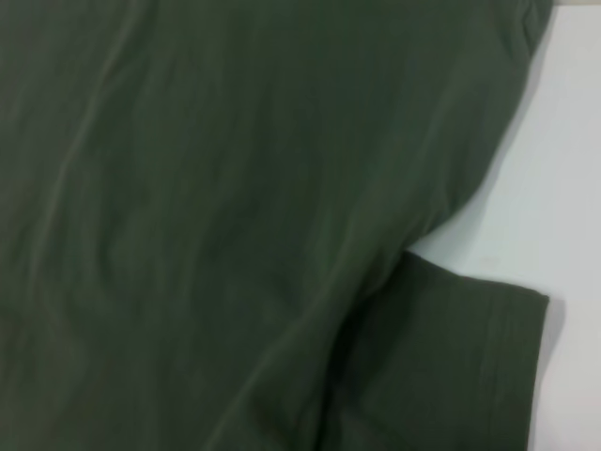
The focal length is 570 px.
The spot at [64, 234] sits 33.0 cm from the camera.
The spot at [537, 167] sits 26.1 cm from the camera.
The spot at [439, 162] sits 27.2 cm from the camera.
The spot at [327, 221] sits 28.0 cm from the camera.
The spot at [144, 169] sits 33.6 cm from the camera.
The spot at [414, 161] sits 27.6 cm from the camera.
